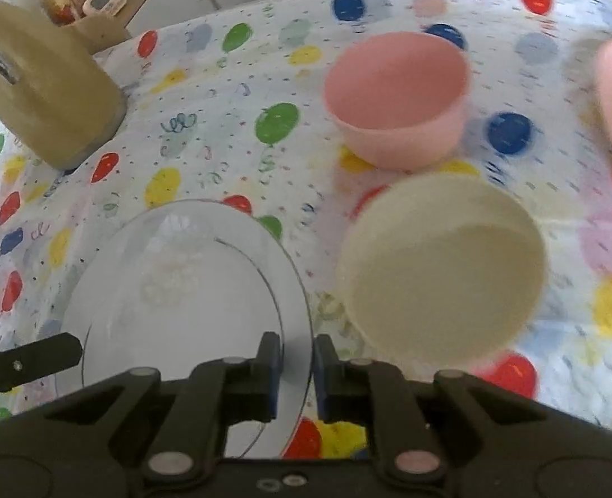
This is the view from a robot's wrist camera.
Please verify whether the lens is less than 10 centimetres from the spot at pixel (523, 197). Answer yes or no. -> No
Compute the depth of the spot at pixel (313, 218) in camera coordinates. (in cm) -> 31.3
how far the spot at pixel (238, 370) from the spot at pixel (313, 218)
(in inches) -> 8.8
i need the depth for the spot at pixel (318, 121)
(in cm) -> 35.7
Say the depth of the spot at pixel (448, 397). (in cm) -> 7.9
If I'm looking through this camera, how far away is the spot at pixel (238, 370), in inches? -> 3.8
